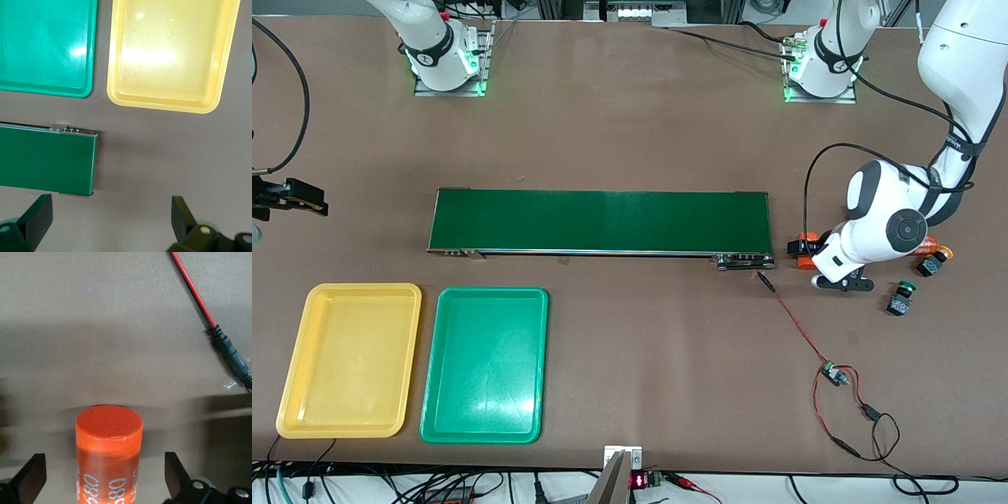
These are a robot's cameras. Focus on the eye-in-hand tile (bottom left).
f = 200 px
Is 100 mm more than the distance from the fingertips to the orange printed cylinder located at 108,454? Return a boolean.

true

